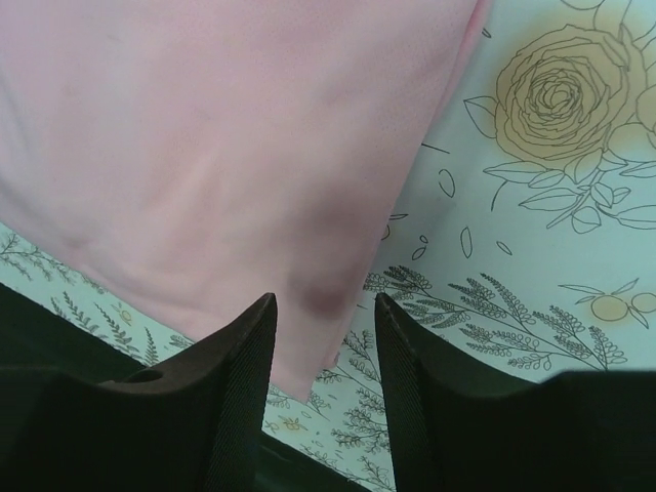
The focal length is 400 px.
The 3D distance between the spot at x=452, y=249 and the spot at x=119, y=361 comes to 10 inches.
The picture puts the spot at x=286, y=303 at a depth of 7 inches.
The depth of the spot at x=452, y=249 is 6 inches.
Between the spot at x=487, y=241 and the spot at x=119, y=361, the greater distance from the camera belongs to the spot at x=119, y=361.
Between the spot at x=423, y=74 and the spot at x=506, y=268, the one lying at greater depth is the spot at x=506, y=268.
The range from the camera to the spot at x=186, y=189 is 7 inches.
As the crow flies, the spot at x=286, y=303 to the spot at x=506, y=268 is 4 inches.
